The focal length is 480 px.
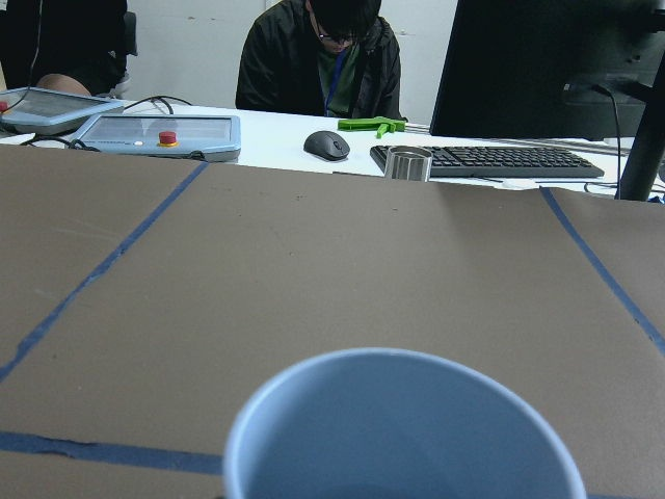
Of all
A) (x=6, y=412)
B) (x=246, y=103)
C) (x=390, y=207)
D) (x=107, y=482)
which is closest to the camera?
(x=107, y=482)

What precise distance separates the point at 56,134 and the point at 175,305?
781 millimetres

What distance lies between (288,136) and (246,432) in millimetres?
932

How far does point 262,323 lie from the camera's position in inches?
12.50

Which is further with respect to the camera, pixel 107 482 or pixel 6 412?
pixel 6 412

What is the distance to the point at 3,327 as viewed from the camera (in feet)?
0.968

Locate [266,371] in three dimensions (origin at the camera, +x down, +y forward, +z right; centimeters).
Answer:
(7.2, 27.9, -3.9)

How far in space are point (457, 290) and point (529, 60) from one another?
37.6cm

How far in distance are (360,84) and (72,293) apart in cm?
118.2

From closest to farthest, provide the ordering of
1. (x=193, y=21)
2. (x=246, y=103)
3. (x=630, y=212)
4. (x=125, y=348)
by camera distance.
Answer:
(x=125, y=348), (x=630, y=212), (x=246, y=103), (x=193, y=21)

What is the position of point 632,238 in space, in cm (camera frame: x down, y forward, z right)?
(-0.9, 47.5, 29.6)

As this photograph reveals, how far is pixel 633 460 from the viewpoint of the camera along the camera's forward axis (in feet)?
0.794

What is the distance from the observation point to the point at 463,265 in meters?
0.406

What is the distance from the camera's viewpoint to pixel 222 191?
0.504 m

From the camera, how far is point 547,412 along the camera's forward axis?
0.267m

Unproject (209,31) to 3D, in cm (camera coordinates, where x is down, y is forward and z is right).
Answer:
(-103.1, 229.1, -59.3)

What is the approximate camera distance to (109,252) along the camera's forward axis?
38.4cm

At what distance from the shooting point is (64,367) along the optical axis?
27.0 cm

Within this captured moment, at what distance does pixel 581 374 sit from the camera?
0.296m

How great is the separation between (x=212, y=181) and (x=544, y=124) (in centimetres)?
44.5

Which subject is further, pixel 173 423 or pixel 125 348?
pixel 125 348

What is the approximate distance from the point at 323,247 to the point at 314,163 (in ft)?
1.686

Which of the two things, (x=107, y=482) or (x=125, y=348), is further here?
(x=125, y=348)
